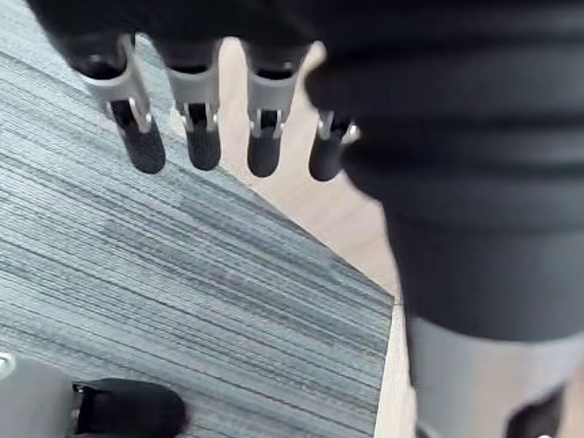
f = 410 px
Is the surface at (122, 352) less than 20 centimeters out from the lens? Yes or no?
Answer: No
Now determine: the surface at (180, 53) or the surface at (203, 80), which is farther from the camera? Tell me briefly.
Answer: The surface at (203, 80), by depth.
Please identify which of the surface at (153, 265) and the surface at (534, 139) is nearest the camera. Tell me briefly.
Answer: It's the surface at (534, 139).
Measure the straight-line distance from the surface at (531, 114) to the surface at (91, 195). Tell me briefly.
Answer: My estimate is 53.0 centimeters.
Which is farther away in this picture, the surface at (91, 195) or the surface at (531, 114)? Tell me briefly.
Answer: The surface at (91, 195), I'd say.
